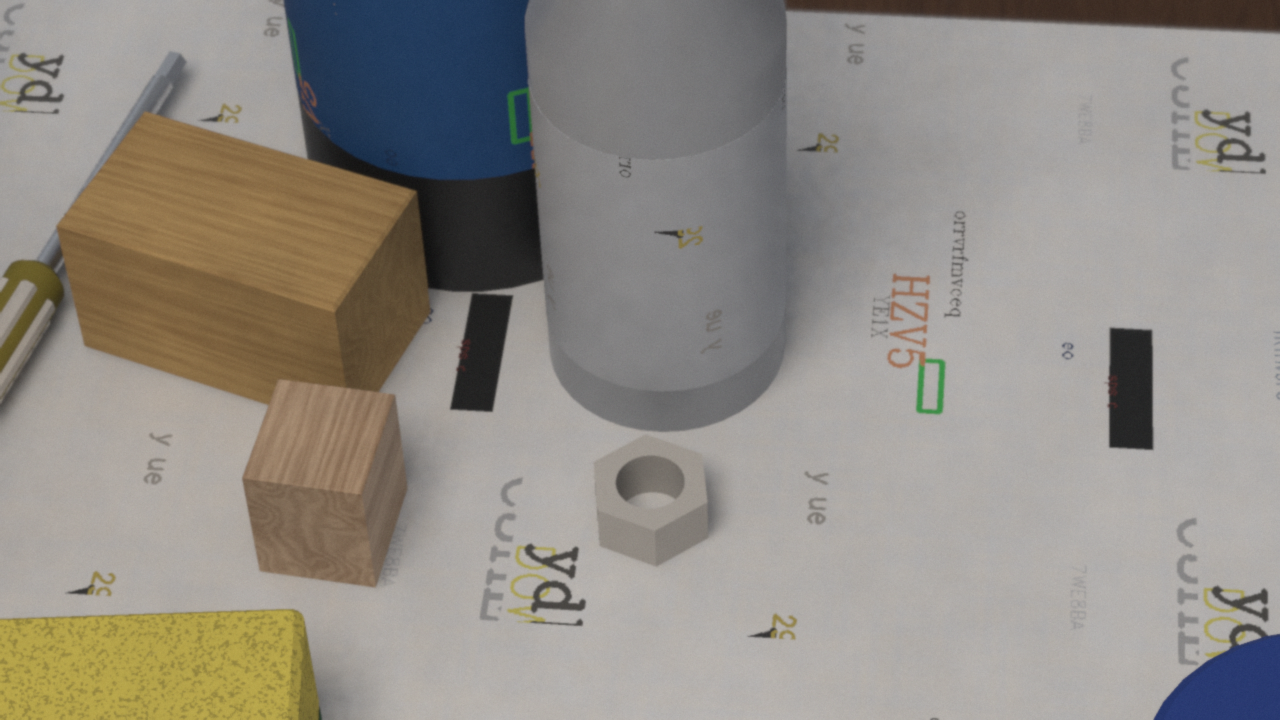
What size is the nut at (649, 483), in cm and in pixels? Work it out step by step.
Real span: about 3.2 cm
Edge pixels: (646, 434), (656, 566)
Span in the image = sqrt((656 - 646)^2 + (566 - 434)^2) = 132 px
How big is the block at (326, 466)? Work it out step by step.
Real span: about 4.5 cm
Edge pixels: (311, 578), (338, 387)
Span in the image = sqrt((338 - 311)^2 + (578 - 387)^2) = 193 px
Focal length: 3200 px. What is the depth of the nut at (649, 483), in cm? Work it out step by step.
Distance = focal length * real span / span in the image = 3200 * 3.2 / 132 = 77.6 cm
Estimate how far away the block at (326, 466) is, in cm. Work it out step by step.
Distance = focal length * real span / span in the image = 3200 * 4.5 / 193 = 74.6 cm
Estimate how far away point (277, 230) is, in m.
0.763
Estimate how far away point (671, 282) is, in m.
0.737
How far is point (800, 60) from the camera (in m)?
0.863
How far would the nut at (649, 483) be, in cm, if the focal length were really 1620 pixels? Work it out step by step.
Distance = focal length * real span / span in the image = 1620 * 3.2 / 132 = 39.3 cm
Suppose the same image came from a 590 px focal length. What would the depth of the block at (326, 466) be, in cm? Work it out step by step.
Distance = focal length * real span / span in the image = 590 * 4.5 / 193 = 13.8 cm
